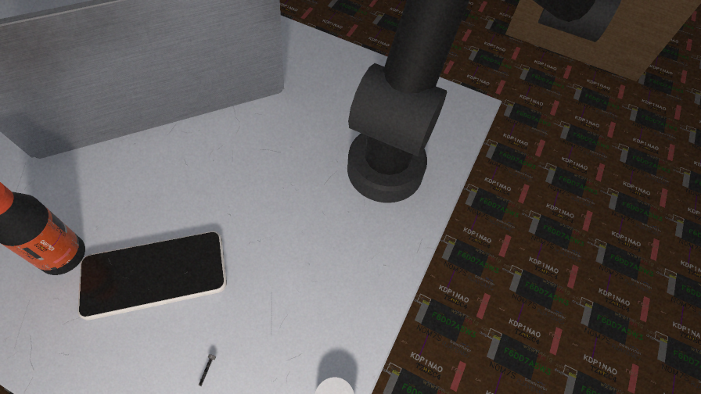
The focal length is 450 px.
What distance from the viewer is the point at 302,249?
50.7 centimetres

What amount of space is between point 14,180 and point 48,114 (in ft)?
0.359

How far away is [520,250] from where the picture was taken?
1519mm

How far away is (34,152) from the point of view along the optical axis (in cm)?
53.4

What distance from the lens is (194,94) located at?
1.818 ft

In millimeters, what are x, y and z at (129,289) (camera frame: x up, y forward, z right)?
(-96, 467, -229)

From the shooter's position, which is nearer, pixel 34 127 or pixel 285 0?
pixel 34 127

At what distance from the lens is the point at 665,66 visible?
2.007 meters

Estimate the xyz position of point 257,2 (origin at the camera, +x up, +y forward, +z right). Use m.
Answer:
(0.200, 0.463, -0.095)

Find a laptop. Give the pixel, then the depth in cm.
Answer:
(131, 67), 47.6 cm

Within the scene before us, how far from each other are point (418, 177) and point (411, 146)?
86mm

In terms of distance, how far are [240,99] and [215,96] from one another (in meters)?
0.037

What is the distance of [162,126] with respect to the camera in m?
0.585

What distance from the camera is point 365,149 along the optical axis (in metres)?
0.530

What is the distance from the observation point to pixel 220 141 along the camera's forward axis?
1.894 ft

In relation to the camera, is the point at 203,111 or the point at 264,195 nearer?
the point at 264,195

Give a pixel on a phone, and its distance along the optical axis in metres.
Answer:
(151,275), 0.475 metres

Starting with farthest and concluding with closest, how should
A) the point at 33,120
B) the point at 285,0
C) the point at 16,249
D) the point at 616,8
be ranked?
1. the point at 285,0
2. the point at 616,8
3. the point at 33,120
4. the point at 16,249

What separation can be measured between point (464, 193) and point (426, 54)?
4.129ft
